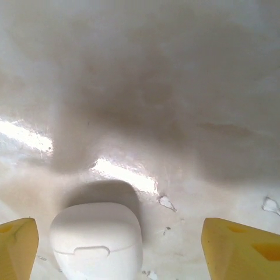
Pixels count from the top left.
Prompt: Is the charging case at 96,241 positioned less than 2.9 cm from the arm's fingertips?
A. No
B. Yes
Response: B

